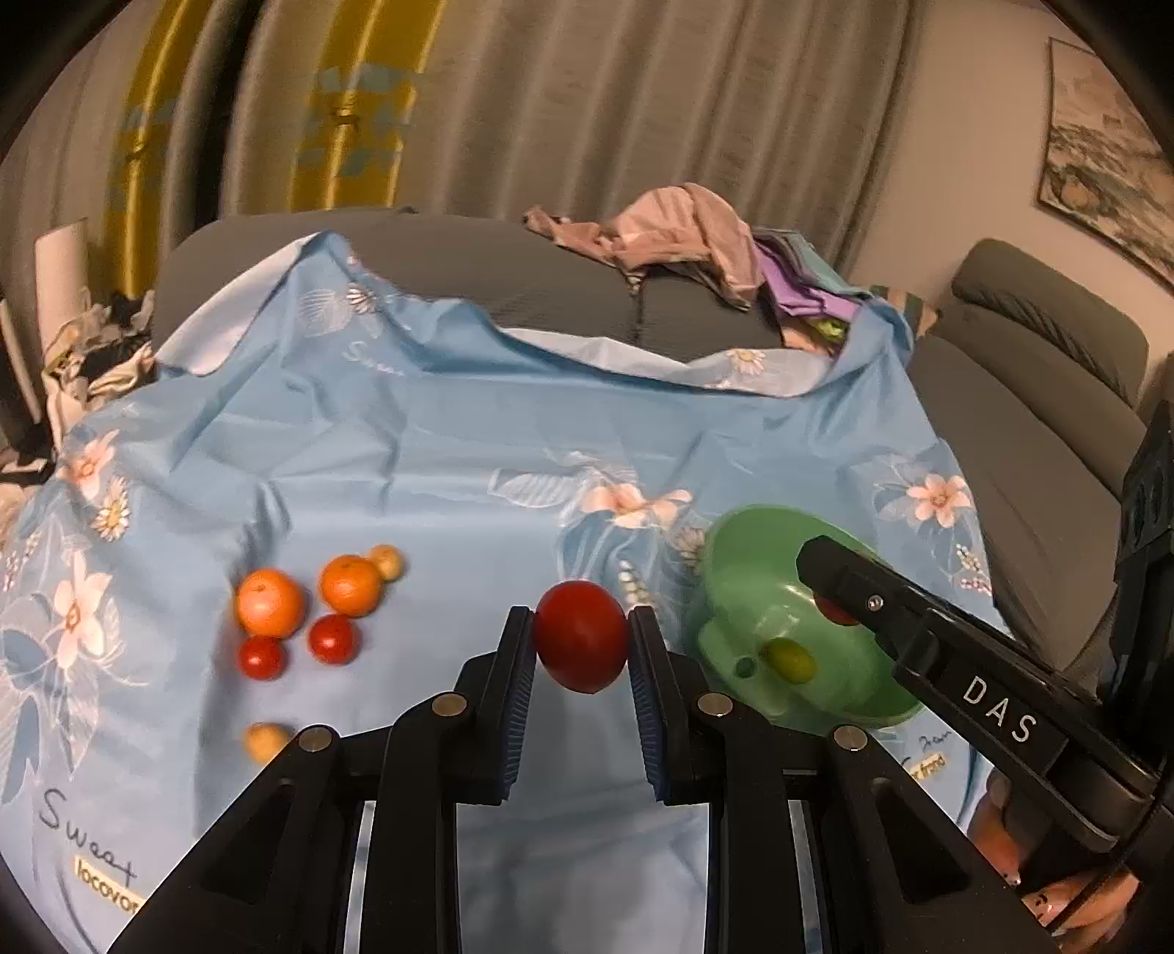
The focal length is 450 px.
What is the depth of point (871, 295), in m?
0.617
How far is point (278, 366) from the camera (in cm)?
43.1
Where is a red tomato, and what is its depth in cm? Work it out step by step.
Pixel: (579, 646)
Endpoints: (581, 580), (581, 693)
Size in pixels = 693 − 580 = 113 px
Real size ≈ 3.0 cm
Depth = focal length × real size ÷ size in pixels = 450 × 3.0 ÷ 113 = 11.9 cm
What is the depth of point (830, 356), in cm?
69.3
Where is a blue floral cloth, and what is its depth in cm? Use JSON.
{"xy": [412, 456], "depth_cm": 38.9}
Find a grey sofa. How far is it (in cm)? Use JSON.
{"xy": [469, 265], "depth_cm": 54.1}
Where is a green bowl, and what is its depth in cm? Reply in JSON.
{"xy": [734, 547], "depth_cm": 34.2}
